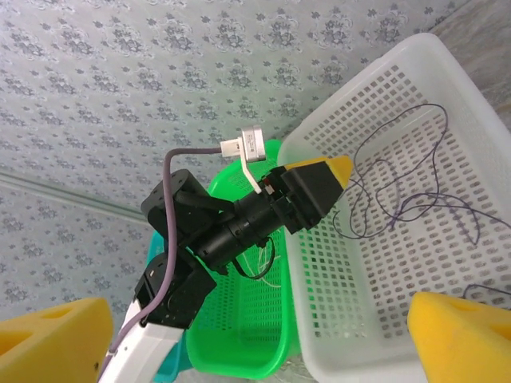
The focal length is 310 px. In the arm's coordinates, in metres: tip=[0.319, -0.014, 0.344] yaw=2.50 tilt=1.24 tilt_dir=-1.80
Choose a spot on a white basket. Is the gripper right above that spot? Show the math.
White basket: at (354, 286)
Going straight down, the gripper lands: right of the image
Error right in the image ≈ -0.171 m
Error up in the image ≈ 0.112 m
Image right, in the arm's axes = (cos(yaw), sin(yaw)) = (cos(2.50), sin(2.50)) = (-0.801, 0.598)
Image up, in the arm's axes = (-sin(yaw), cos(yaw)) = (-0.598, -0.801)
Move = error right * image right + error up * image up = -0.171 * (-0.801, 0.598) + 0.112 * (-0.598, -0.801) = (0.070, -0.192) m
Goal = tip + move = (0.319, -0.014) + (0.070, -0.192) = (0.389, -0.206) m
Length of the move = sqrt(0.070^2 + (-0.192)^2) = 0.204 m
Lined up (within 0.02 m)? 0.204 >= 0.02, so no
